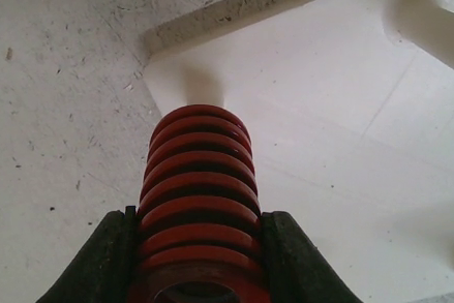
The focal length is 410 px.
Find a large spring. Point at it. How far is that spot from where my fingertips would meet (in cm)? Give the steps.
Where the fingertips would meet: at (202, 235), depth: about 9.5 cm
Large spring: at (189, 239), depth: about 7.7 cm
Forward = object depth - fingertip depth = 7.7 - 9.5 = -1.8 cm
Right of the fingertips: about -0.3 cm
Down from the fingertips: about -0.6 cm
Straight-line distance = sqrt(forward^2 + right^2 + down^2) = sqrt((-1.8)^2 + (-0.3)^2 + (-0.6)^2) = 1.9 cm
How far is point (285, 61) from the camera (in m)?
0.154
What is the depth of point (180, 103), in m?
0.166
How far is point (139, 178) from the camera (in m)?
0.192
